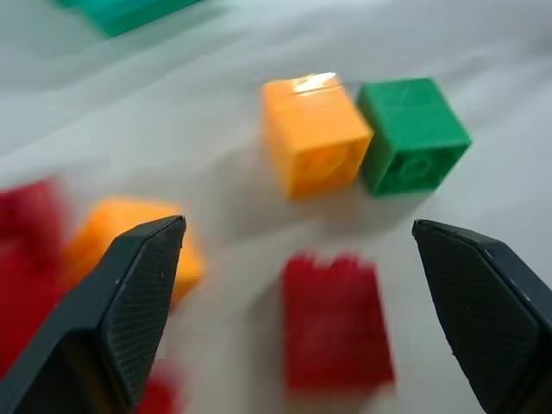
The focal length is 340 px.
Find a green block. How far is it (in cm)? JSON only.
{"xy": [420, 140], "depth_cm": 13.8}
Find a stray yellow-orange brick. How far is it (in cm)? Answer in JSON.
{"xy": [316, 134], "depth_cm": 13.8}
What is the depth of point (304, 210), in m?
0.150
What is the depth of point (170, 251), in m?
0.090
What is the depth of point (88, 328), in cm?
5.5
